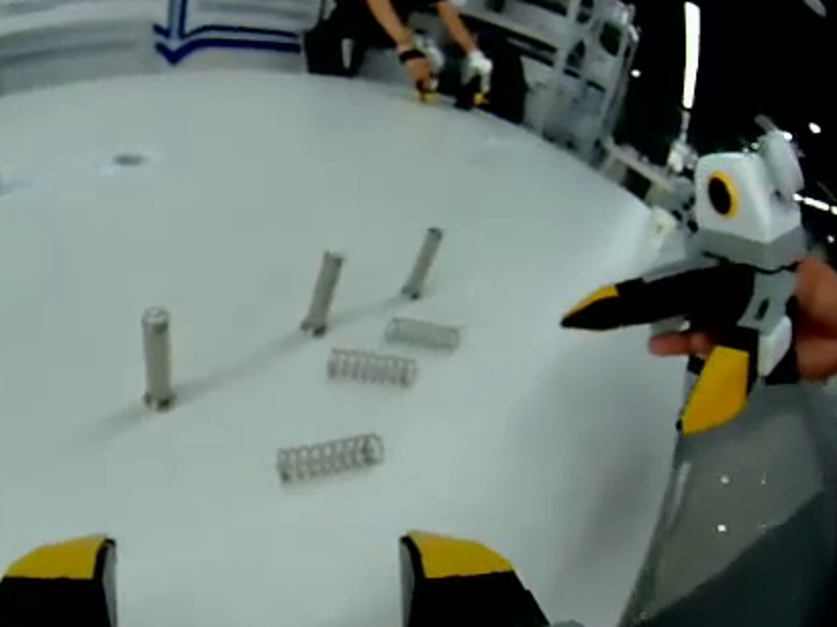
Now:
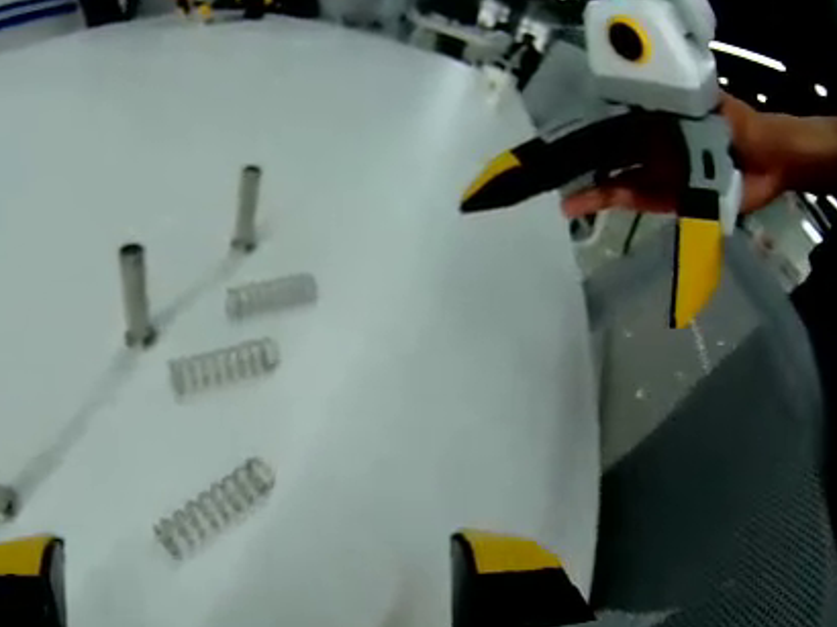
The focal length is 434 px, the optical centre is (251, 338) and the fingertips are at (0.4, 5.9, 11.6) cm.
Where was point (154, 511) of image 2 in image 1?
[281, 442]
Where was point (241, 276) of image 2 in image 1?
[404, 313]
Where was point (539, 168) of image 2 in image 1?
[632, 303]
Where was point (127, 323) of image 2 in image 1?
[308, 311]
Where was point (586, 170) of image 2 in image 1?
[679, 313]
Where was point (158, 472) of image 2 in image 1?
[295, 420]
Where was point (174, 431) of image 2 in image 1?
[316, 401]
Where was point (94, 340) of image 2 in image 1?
[274, 318]
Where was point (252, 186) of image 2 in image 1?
[431, 246]
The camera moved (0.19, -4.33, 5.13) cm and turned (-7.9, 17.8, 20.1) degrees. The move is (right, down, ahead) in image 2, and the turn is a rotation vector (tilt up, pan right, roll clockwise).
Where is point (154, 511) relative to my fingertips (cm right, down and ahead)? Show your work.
Match in image 1: (281, 442)
Lens distortion: too large to triangulate
Depth ≈ 16.5 cm
Right of the camera ≈ -4.0 cm
Down from the camera ≈ 7.1 cm
Offset = (right, down, depth) − fingertips = (-4.0, 7.1, 16.5) − (0.4, 5.9, 11.6) = (-4.4, 1.2, 4.9) cm
Is that point where the fingertips would close? no
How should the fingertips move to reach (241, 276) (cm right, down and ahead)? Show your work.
Match in image 1: (404, 313)
Lens distortion: too large to triangulate
Depth ≈ 26.4 cm
Right of the camera = (x − centre x) × depth ÷ focal length = (241 − 251) × 26.4 ÷ 434 = -0.6 cm
Down from the camera = (y − centre y) × depth ÷ focal length = (276 − 338) × 26.4 ÷ 434 = -3.8 cm
Offset = (right, down, depth) − fingertips = (-0.6, -3.8, 26.4) − (0.4, 5.9, 11.6) = (-1.0, -9.7, 14.8) cm
Is that point where the fingertips would close? no
